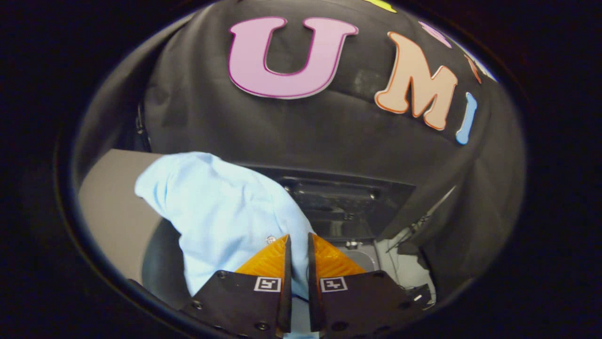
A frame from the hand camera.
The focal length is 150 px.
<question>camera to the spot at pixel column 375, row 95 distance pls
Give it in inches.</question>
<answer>Somewhere near 11.5 in.</answer>
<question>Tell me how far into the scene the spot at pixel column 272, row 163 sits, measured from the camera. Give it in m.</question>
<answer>It's about 0.462 m away.</answer>
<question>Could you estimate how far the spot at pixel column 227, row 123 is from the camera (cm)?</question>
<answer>Looks like 38.1 cm.</answer>
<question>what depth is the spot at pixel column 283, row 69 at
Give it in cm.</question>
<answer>Approximately 27.6 cm.</answer>
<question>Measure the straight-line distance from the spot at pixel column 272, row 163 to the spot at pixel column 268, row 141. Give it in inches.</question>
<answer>About 3.2 in apart.</answer>
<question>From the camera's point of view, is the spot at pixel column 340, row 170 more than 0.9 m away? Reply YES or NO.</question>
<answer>NO</answer>
